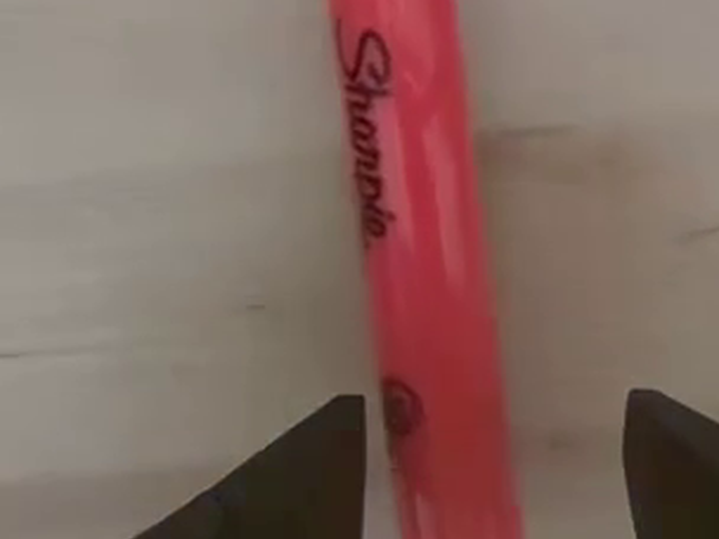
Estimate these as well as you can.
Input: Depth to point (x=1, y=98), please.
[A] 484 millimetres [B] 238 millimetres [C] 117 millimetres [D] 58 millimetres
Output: [C] 117 millimetres
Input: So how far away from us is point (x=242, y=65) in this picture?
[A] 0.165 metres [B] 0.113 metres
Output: [B] 0.113 metres
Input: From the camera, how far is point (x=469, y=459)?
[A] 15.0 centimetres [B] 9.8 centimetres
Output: [B] 9.8 centimetres
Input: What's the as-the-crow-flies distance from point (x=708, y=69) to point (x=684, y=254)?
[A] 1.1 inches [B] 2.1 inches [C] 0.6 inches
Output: [A] 1.1 inches
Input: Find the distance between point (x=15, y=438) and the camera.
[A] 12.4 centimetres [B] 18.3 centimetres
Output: [A] 12.4 centimetres
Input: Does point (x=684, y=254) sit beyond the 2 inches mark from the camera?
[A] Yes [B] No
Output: [A] Yes
